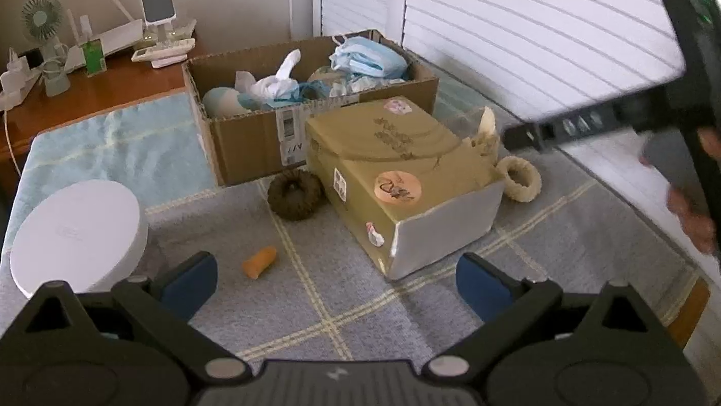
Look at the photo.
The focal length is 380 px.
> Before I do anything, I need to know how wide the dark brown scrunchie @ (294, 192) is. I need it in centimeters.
4.4
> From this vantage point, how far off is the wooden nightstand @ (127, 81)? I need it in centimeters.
63.2
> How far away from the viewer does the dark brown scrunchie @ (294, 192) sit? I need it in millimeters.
305
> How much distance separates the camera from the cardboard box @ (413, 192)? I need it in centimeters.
23.0
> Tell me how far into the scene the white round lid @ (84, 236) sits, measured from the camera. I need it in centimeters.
18.3
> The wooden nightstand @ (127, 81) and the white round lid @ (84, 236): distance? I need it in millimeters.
553
